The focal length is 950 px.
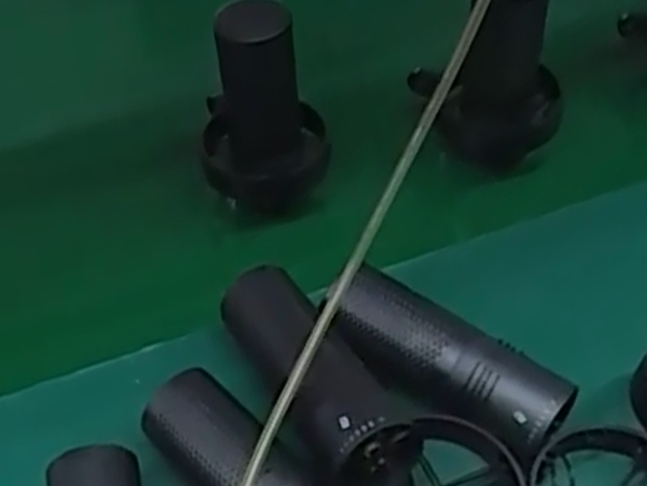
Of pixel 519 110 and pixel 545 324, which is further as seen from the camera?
pixel 519 110

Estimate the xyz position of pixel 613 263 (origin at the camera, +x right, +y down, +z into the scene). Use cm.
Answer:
(20.9, 1.5, 70.6)

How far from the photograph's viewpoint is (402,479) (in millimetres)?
551

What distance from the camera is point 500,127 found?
2.579 feet

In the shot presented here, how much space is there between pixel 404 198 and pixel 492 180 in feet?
0.24

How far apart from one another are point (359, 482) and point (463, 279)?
20.4 centimetres

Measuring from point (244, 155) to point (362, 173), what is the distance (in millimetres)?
92

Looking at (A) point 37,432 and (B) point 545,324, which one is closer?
(A) point 37,432

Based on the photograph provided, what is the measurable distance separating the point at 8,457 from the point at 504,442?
1.004ft

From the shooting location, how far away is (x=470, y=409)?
1.927 ft

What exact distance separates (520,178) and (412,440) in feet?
1.06

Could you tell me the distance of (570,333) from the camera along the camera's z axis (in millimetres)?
687

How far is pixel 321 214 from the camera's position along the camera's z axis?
0.75 m

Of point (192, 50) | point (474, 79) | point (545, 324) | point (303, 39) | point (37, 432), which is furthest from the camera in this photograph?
point (192, 50)

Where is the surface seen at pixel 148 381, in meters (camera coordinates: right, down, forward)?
(-0.117, 0.093, 0.627)

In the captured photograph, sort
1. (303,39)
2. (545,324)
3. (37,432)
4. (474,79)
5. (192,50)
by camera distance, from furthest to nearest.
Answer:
(192,50)
(303,39)
(474,79)
(545,324)
(37,432)

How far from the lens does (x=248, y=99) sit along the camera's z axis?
69.7 centimetres

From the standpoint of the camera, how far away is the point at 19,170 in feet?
2.76

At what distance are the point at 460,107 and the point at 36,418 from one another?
41.2 cm

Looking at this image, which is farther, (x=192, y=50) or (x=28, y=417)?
(x=192, y=50)

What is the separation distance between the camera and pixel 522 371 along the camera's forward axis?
590 millimetres

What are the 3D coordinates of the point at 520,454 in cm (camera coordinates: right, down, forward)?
(11.7, 12.6, 57.5)

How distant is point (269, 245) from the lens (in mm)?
770
